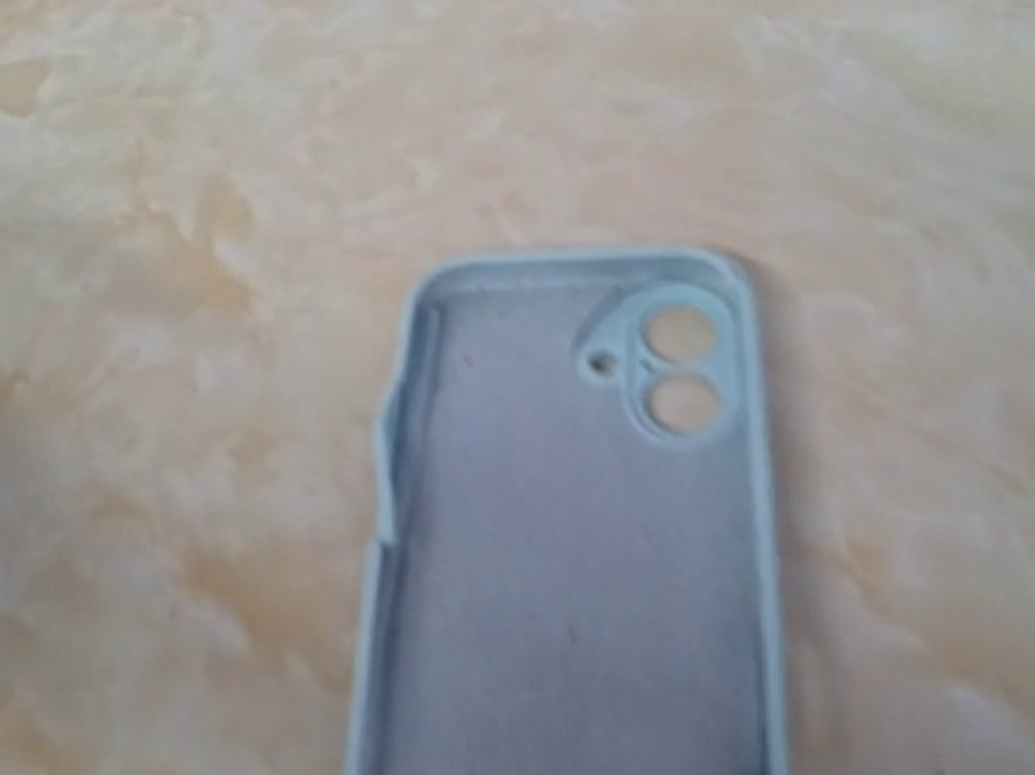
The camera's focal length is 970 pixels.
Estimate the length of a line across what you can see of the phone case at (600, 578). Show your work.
Actual span ≈ 8.0 cm
Endpoints: (366, 578), (776, 578)
Span in the image = 776 − 366 = 410 px
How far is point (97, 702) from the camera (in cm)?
18.3
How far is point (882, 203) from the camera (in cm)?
22.2
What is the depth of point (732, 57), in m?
0.249
